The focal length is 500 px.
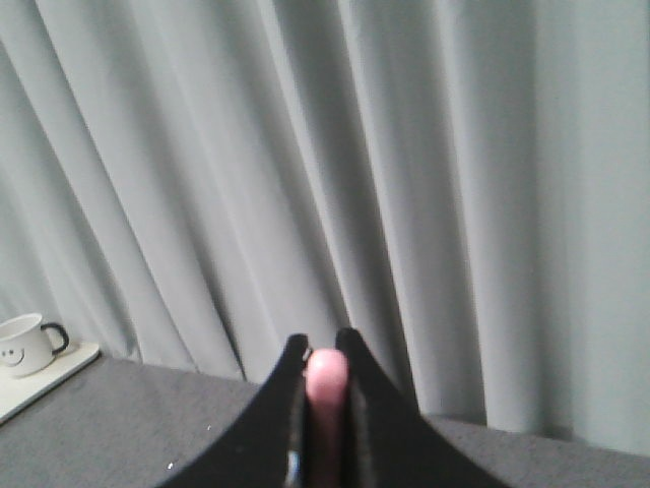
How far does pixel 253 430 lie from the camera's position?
7.4cm

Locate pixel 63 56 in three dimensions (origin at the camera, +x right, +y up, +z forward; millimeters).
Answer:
(-317, 215, 619)

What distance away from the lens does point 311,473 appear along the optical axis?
63 millimetres

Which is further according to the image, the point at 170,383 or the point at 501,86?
the point at 170,383

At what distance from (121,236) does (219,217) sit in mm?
184

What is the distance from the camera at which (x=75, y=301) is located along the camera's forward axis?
90.7cm

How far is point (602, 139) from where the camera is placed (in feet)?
1.367

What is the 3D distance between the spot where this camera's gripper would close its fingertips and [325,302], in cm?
52.1

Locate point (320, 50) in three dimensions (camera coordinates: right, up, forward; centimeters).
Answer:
(-0.1, 18.1, 50.1)

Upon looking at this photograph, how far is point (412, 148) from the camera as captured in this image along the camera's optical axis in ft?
1.646

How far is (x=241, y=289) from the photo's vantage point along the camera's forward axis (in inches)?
27.33

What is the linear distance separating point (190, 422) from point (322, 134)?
0.445 meters

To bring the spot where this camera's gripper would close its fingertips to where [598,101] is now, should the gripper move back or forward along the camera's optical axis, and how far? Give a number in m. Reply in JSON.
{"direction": "forward", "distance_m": 0.291}

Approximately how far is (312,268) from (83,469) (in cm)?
39.9

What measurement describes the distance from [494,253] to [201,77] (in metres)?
0.358

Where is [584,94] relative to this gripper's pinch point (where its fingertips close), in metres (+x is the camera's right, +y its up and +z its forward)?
(0.212, 0.145, 0.297)

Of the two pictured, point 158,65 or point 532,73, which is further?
point 158,65

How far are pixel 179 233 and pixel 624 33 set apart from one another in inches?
21.66

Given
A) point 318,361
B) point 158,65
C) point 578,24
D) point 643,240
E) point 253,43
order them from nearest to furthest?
point 318,361 → point 578,24 → point 643,240 → point 253,43 → point 158,65

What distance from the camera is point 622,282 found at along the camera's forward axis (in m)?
0.451

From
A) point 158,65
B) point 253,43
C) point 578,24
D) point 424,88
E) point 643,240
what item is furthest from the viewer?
point 158,65

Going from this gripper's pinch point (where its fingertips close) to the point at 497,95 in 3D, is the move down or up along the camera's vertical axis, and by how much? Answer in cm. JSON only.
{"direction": "up", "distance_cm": 15.2}

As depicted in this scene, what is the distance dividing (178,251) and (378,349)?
0.305m

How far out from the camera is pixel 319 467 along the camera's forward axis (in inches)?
3.60

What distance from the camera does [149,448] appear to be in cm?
66.7

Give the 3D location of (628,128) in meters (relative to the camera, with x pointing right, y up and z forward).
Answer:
(0.242, 0.082, 0.399)

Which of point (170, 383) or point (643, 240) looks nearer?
point (643, 240)
